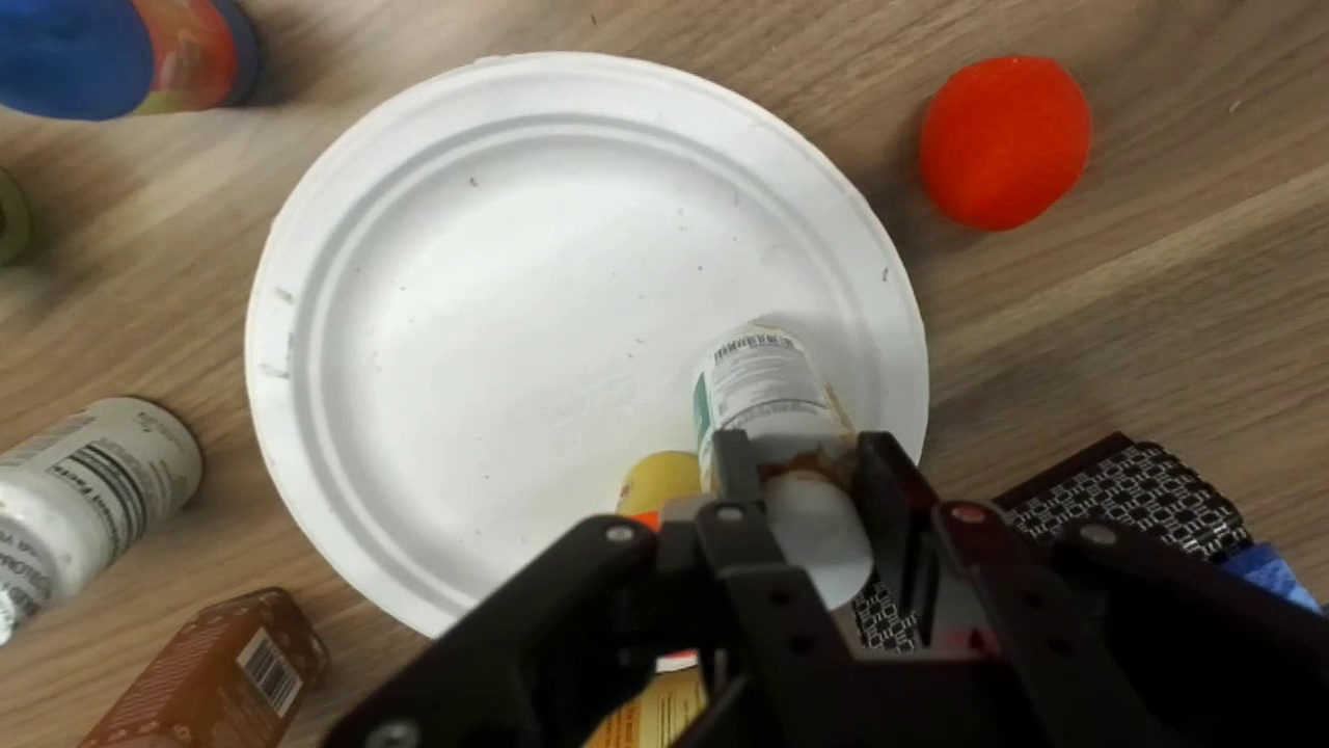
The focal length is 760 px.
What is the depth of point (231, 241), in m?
0.25
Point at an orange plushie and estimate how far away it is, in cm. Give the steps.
Pixel: (1003, 149)
Edge pixels: (1005, 57), (1005, 229)
Size in the image = 229 − 57 = 172 px
Real size ≈ 4.4 cm
Depth = focal length × real size ÷ size in the image = 760 × 4.4 ÷ 172 = 19.4 cm
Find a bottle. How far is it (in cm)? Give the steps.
Pixel: (104, 474)
Edge pixels: (27, 440), (112, 562)
Size in the image = √((112 − 27)² + (562 − 440)²) = 149 px
Real size ≈ 4.5 cm
Depth = focal length × real size ÷ size in the image = 760 × 4.5 ÷ 149 = 23.0 cm
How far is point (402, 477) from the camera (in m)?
0.28
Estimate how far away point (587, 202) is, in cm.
23.8
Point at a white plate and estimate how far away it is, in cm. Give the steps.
Pixel: (569, 209)
Edge pixels: (256, 421), (862, 199)
Size in the image = √((862 − 256)² + (421 − 199)²) = 645 px
Real size ≈ 20.3 cm
Depth = focal length × real size ÷ size in the image = 760 × 20.3 ÷ 645 = 23.9 cm
